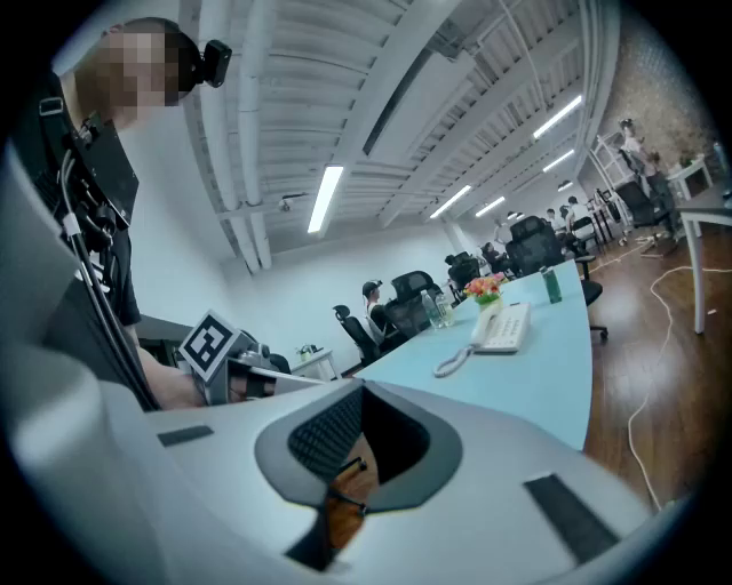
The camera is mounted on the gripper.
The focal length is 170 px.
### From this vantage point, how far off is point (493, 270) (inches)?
144.1 in.

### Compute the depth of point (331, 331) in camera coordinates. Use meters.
3.081 m.

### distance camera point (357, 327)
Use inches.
78.2 in.

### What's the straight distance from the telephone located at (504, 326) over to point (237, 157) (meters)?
2.373 m.

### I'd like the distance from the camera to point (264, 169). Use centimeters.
171.3 cm.

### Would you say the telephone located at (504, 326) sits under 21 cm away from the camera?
No.

